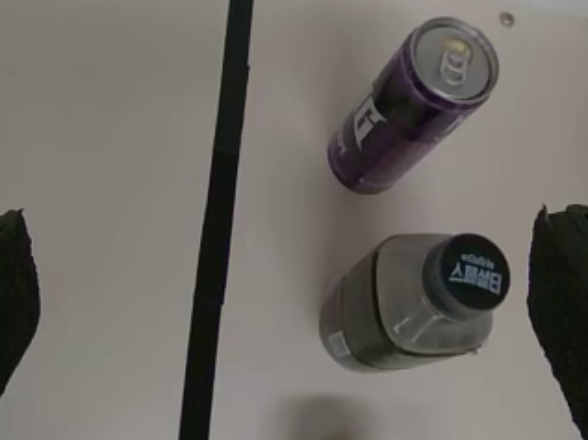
Gust hitting the bottle seen at [414, 305] on its outward-facing side: would it move left or right in the photo?
[A] left
[B] right
Answer:
A
Does the bottle seen at [414, 305] appear somewhere other than right of the photo's centre?
[A] no
[B] yes
Answer:
A
